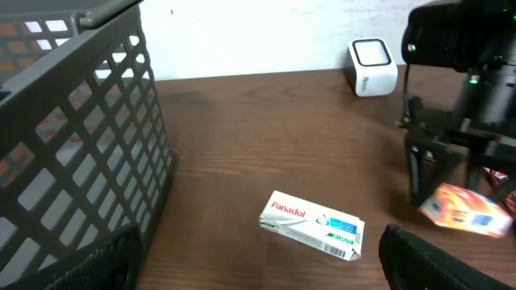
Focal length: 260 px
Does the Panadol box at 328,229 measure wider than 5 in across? no
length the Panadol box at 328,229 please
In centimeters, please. Lengthwise, the Panadol box at 328,229 comes in at around 12.7 cm.
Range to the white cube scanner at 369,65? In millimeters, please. In this image, the depth of the white cube scanner at 369,65 is roughly 541 mm.
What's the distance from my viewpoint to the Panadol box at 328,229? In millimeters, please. The Panadol box at 328,229 lies at roughly 327 mm from the camera.
